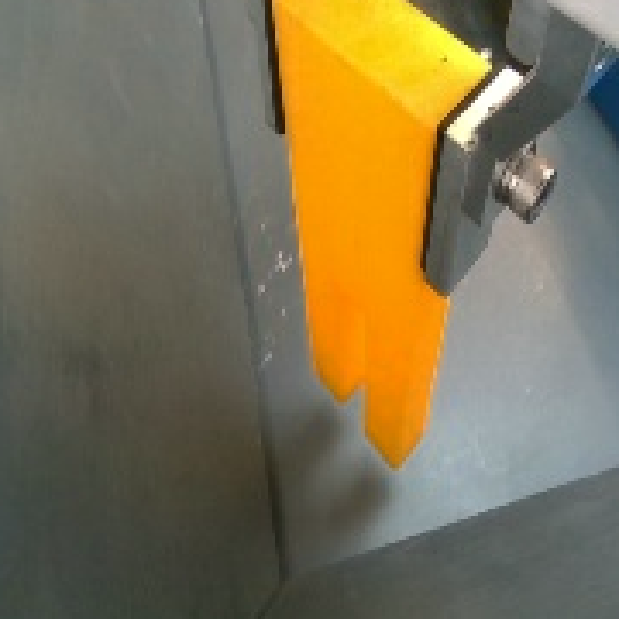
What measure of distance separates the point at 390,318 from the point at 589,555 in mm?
127

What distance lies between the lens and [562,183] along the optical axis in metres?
0.342

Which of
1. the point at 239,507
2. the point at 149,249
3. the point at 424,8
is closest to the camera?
the point at 239,507

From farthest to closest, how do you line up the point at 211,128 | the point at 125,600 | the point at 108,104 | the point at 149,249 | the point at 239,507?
the point at 211,128, the point at 108,104, the point at 149,249, the point at 239,507, the point at 125,600

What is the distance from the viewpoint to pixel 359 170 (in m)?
0.133

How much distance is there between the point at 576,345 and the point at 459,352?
0.223ft

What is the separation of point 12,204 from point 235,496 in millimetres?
131

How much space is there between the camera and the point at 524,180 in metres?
0.104

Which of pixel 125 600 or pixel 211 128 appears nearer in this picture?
pixel 125 600

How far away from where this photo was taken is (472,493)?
0.266 m

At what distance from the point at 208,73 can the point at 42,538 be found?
257mm

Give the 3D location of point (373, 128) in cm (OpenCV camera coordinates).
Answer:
(1.5, -3.1, 12.1)

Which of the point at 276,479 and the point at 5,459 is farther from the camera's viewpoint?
the point at 276,479

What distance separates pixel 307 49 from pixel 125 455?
145 millimetres

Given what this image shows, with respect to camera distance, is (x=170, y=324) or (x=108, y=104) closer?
(x=170, y=324)

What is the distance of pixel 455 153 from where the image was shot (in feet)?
0.341

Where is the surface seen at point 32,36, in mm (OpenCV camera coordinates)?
(-137, -102, 269)

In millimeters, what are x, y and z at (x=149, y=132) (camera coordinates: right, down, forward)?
(-89, -74, 301)

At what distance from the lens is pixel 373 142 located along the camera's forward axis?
12.4cm

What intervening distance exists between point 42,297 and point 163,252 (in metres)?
0.065

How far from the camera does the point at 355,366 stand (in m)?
0.225

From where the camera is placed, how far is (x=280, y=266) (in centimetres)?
32.3

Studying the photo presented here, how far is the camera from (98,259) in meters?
0.243
